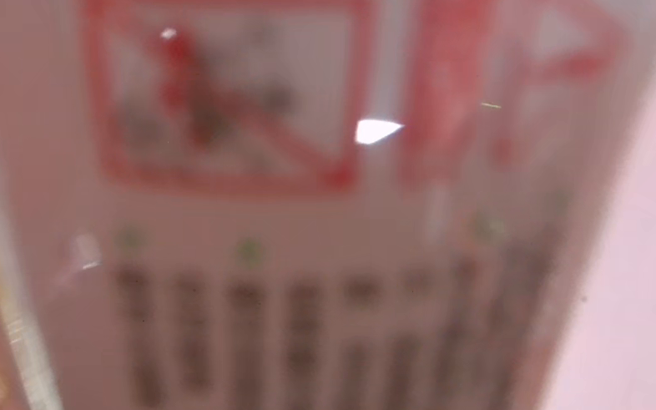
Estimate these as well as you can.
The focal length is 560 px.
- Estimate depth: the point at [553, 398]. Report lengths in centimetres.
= 21.1
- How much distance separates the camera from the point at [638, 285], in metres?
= 0.191
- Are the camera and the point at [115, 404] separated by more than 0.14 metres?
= No
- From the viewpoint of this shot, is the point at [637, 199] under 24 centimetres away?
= Yes
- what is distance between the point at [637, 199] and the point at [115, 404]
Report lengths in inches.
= 6.0
